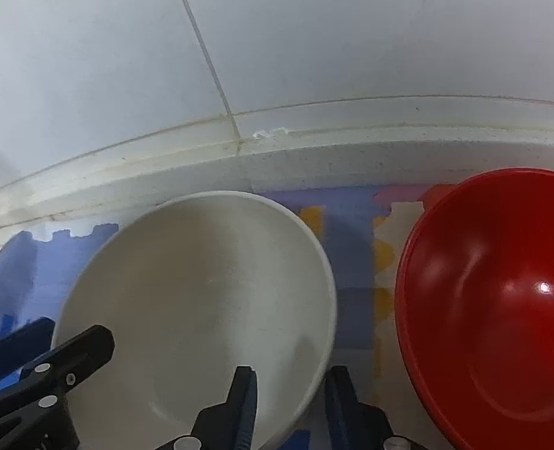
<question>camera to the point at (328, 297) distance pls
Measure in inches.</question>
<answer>4.7 in</answer>
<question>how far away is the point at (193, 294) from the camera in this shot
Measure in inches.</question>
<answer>7.0 in</answer>
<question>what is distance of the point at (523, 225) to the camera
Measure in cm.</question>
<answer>12.4 cm</answer>
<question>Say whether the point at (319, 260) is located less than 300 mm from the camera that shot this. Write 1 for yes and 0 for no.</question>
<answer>1</answer>
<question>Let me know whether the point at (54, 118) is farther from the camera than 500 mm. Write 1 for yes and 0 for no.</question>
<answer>0</answer>
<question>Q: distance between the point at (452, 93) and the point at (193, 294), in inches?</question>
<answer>6.7 in</answer>
